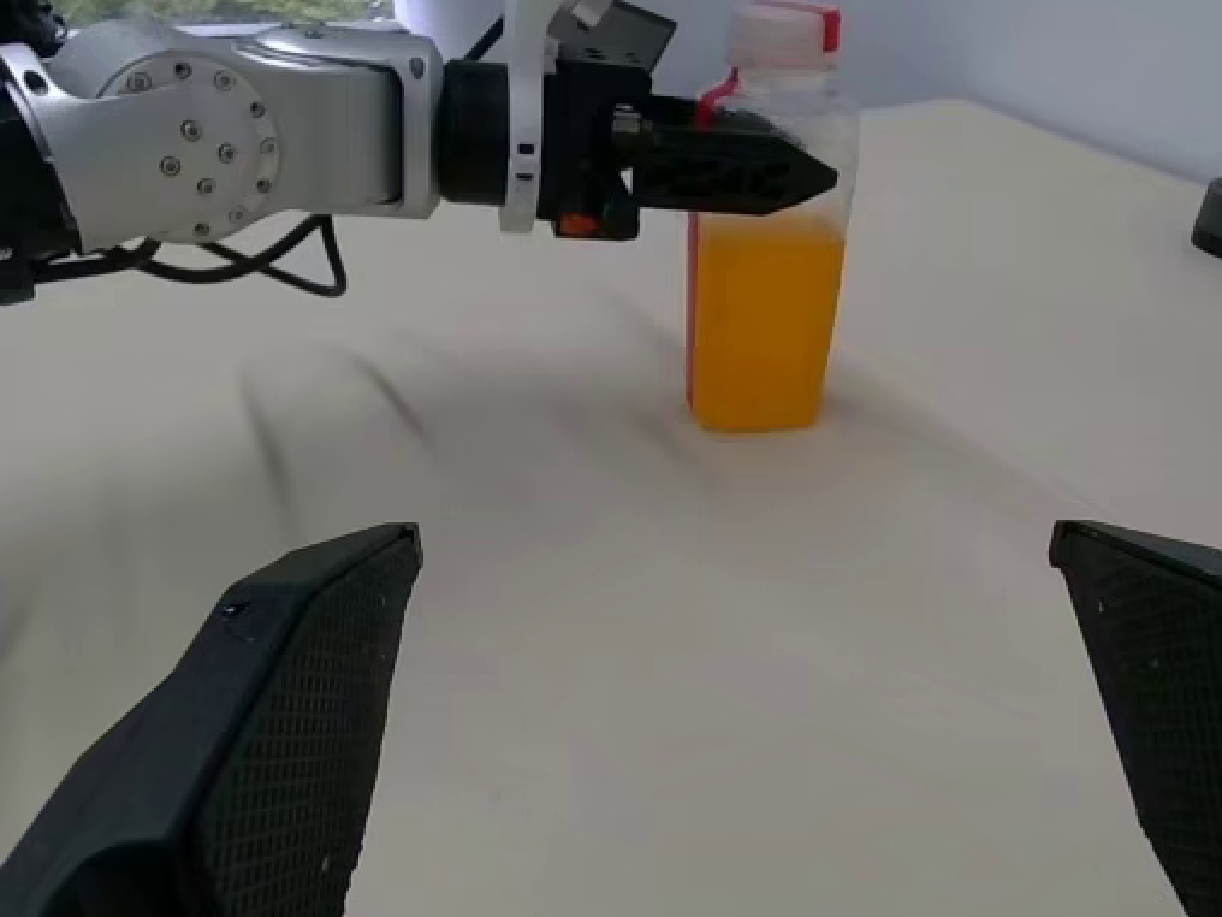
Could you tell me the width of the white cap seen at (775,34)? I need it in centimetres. Roughly 2.0 centimetres.
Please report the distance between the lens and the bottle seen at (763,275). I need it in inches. About 13.6 inches from the camera.
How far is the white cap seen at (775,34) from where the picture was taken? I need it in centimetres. Roughly 29.9 centimetres.
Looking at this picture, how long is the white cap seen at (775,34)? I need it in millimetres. About 35 millimetres.
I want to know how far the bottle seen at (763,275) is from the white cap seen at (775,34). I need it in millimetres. Estimated: 82 millimetres.
